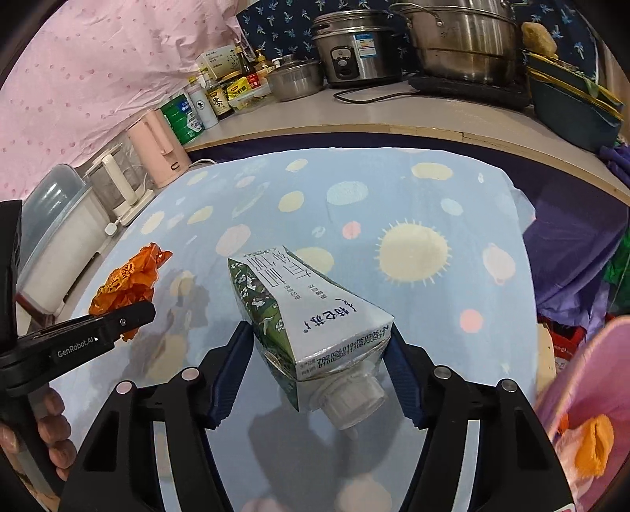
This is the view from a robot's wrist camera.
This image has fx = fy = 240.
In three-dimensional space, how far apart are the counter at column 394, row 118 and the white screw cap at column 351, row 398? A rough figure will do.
400 millimetres
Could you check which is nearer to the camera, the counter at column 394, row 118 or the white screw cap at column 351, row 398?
the white screw cap
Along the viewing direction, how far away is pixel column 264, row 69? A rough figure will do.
750 millimetres
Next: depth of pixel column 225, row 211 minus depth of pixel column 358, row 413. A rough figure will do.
239 millimetres
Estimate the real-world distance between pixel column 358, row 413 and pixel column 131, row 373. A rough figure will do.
245 millimetres
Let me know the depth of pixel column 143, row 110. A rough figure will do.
601 millimetres
